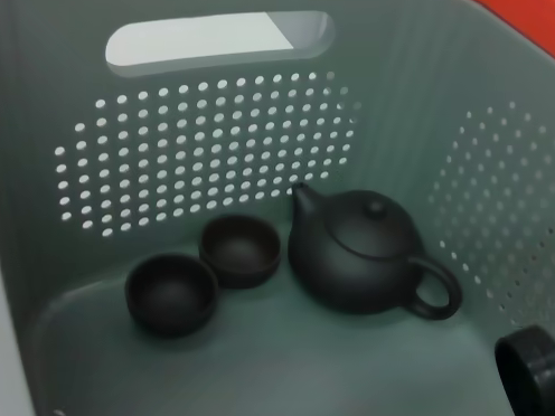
Report the point-to-point distance between the spot at 458,257 and the black teapot at 363,253. -> approx 2.7in
how about the black teapot at 363,253, is it farther than 26in from the camera -> No.
I want to know how far the spot at 354,136 is from the spot at 433,255. -> Around 3.7in.
